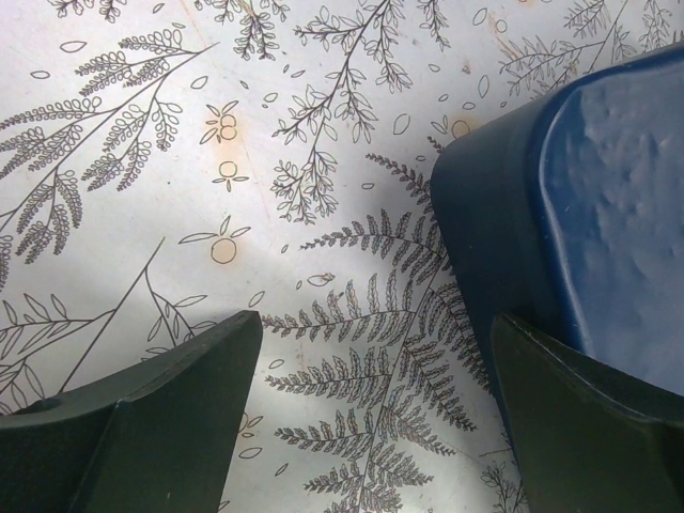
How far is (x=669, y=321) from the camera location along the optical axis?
0.121 metres

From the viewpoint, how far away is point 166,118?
154mm

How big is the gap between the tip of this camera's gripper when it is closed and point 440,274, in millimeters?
42

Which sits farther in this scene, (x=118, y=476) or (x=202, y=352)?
(x=202, y=352)

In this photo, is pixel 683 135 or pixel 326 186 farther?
pixel 326 186

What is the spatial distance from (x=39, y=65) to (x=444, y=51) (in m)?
0.142

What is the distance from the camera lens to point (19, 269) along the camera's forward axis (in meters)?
0.138

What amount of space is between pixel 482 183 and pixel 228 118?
0.088 metres

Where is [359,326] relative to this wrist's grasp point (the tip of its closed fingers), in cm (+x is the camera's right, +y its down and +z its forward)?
(-0.5, 0.5, 1.7)

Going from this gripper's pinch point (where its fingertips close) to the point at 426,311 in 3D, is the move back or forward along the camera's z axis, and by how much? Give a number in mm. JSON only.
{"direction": "forward", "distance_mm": 25}

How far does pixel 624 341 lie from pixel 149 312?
0.139 m

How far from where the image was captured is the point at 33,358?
0.449ft

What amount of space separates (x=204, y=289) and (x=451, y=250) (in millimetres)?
88

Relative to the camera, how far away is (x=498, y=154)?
0.125 metres

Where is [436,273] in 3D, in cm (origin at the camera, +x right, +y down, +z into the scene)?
(3.7, 0.6, 17.7)

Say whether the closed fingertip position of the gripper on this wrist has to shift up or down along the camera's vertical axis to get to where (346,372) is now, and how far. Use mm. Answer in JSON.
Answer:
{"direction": "down", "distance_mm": 21}

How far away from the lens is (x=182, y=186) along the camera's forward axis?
153mm

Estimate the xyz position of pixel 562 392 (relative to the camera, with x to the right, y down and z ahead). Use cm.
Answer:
(4.5, 2.8, 9.0)

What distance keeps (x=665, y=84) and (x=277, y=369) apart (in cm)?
14.3

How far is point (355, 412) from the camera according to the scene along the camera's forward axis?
0.162 metres

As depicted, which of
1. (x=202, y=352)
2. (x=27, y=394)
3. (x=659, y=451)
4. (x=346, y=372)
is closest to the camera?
(x=659, y=451)

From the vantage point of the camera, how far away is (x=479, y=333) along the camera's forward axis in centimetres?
17.1

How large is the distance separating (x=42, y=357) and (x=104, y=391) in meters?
0.067

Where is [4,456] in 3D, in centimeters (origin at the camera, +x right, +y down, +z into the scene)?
(-3.6, 2.2, 5.3)

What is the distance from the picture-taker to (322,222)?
6.52 inches

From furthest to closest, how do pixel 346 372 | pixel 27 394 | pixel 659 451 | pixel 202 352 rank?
1. pixel 346 372
2. pixel 27 394
3. pixel 202 352
4. pixel 659 451

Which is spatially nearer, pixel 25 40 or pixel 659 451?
pixel 659 451
